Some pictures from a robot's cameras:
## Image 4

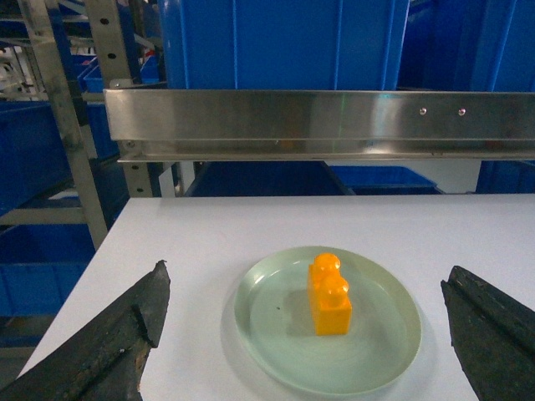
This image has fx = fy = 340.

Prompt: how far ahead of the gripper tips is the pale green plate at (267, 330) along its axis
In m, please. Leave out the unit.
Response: 0.143

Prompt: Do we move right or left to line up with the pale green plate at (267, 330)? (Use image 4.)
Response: left

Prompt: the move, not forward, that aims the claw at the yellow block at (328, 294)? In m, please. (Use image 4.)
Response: right: 0.041; down: 0.148

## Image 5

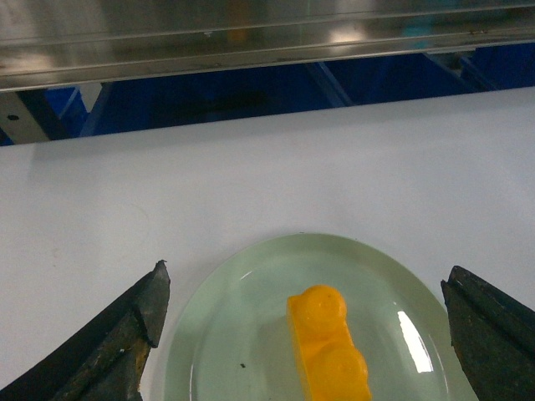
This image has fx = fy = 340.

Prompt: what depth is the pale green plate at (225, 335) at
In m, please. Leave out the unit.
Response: 0.220

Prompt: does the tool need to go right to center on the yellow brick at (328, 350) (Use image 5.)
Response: Yes.

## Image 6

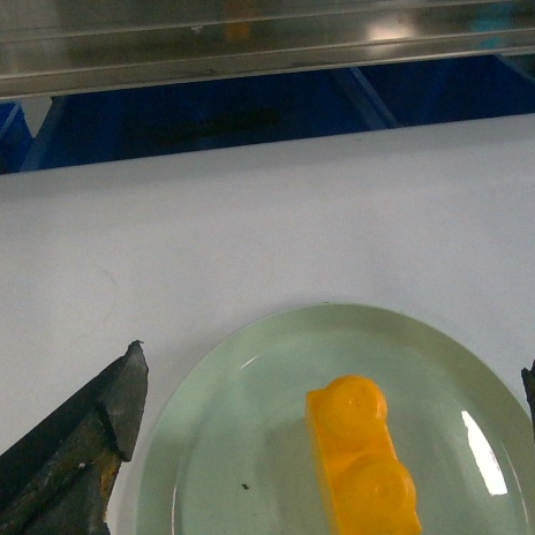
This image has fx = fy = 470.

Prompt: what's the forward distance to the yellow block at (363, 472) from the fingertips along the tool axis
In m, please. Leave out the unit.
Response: 0.031

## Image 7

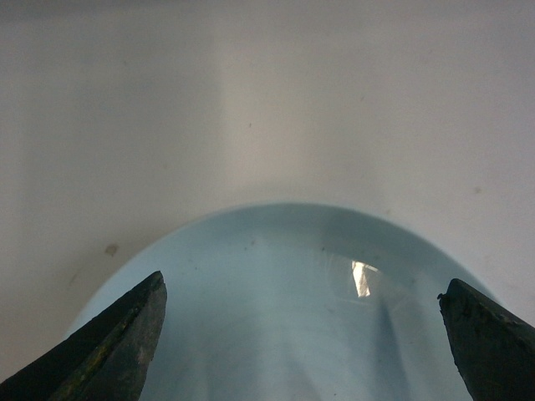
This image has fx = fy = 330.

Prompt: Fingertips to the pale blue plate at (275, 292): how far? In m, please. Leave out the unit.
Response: 0.039

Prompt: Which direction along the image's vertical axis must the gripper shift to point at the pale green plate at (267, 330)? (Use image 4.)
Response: down

